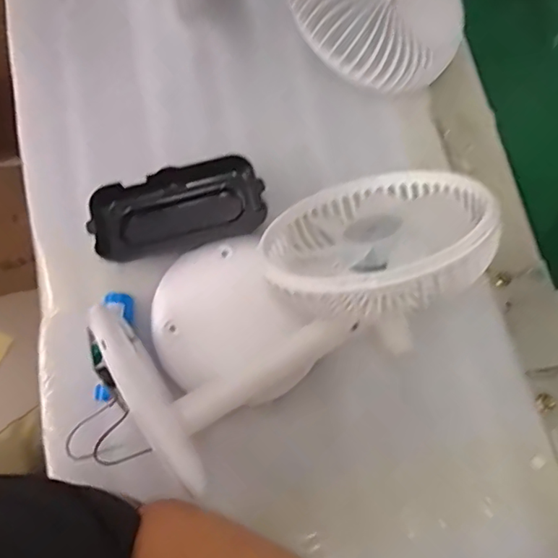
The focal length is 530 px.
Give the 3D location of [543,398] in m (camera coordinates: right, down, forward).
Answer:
(0.170, 0.077, 0.338)

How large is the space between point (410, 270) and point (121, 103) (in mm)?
264

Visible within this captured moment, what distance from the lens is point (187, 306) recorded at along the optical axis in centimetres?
32.8

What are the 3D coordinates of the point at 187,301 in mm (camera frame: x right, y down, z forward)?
(-57, 14, 330)

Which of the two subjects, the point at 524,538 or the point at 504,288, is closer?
the point at 524,538

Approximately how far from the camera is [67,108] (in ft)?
1.258

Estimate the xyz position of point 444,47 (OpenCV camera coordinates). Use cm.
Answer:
(11.7, -16.5, 37.4)

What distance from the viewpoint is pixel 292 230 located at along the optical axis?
34.0 cm

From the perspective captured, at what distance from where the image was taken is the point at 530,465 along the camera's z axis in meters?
0.321

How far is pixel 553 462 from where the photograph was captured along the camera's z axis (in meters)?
0.323

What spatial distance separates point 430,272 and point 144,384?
160 millimetres

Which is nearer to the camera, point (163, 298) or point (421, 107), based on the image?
point (163, 298)

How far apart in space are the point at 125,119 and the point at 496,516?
36.1cm

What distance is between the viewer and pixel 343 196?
1.150 ft

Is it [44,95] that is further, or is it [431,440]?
[44,95]

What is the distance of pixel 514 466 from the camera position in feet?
1.053

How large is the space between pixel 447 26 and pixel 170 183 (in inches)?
8.89

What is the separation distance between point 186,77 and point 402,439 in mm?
292

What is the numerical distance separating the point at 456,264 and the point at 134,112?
266 millimetres

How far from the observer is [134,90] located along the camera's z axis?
1.279 ft

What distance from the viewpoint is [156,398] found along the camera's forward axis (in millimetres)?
288
